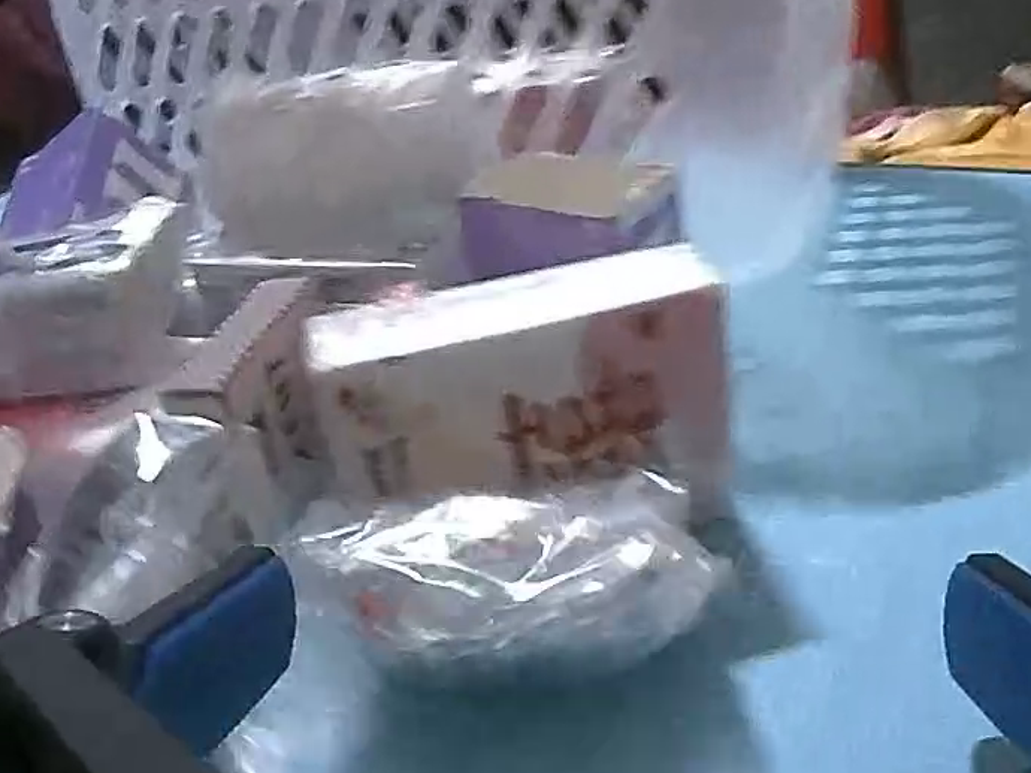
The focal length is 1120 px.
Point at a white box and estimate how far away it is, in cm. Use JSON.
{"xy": [531, 393], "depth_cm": 16.7}
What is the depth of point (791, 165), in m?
0.298
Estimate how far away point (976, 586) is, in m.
0.118
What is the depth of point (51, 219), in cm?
25.5
